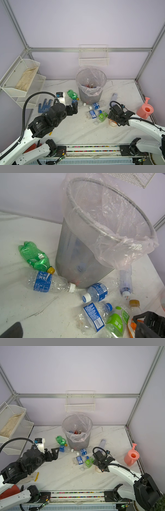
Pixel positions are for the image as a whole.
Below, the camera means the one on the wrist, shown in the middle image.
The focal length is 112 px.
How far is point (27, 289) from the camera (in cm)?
38.6
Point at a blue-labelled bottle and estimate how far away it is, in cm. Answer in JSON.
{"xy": [44, 282], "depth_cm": 35.7}
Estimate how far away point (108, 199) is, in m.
0.395
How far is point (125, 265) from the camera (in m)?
0.224
